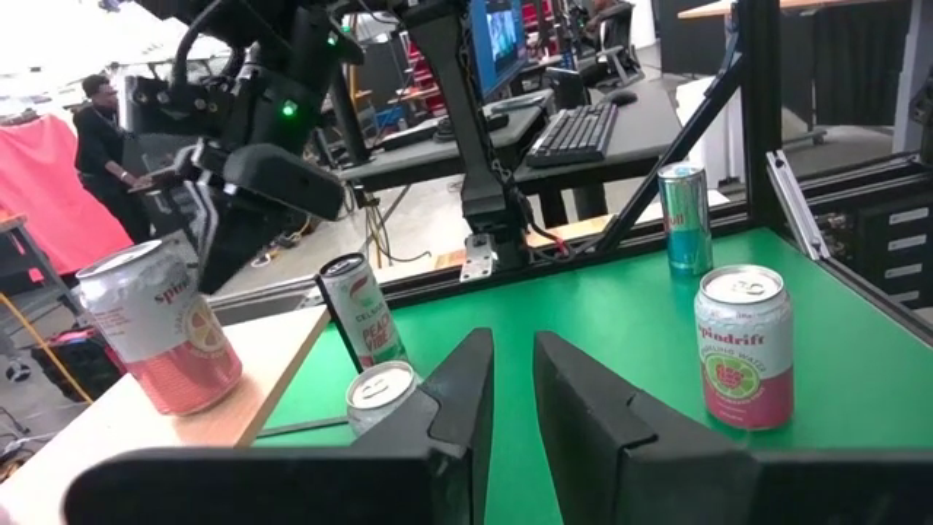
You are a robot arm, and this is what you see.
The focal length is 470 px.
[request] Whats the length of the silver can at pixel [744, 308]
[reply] 0.129 metres
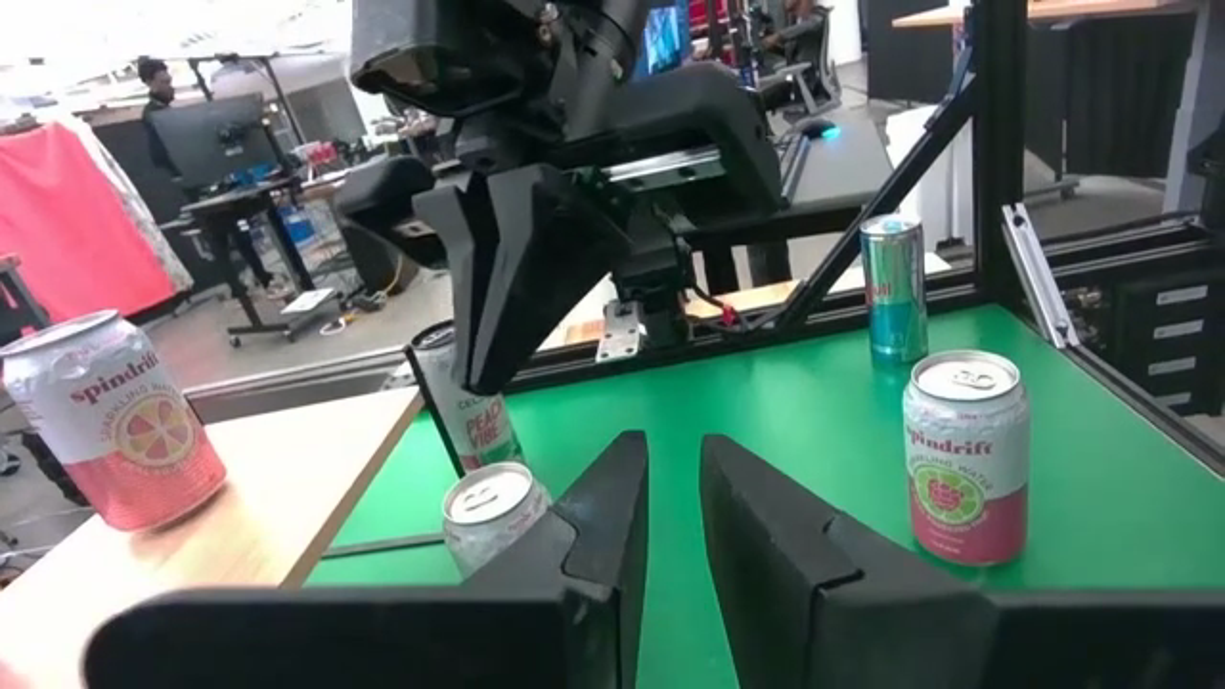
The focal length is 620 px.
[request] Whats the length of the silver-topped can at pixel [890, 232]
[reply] 0.139 metres
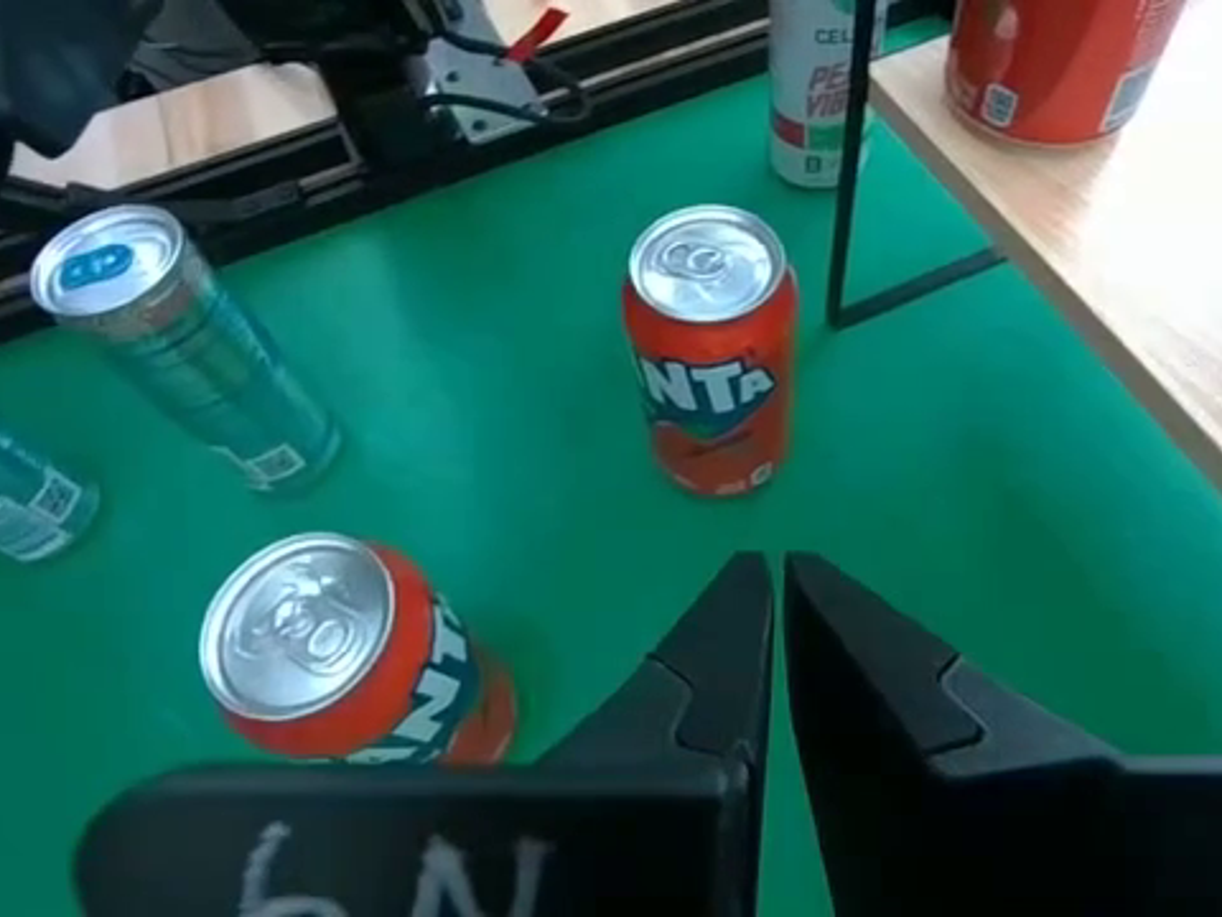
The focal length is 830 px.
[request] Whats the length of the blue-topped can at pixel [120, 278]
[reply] 0.136 metres
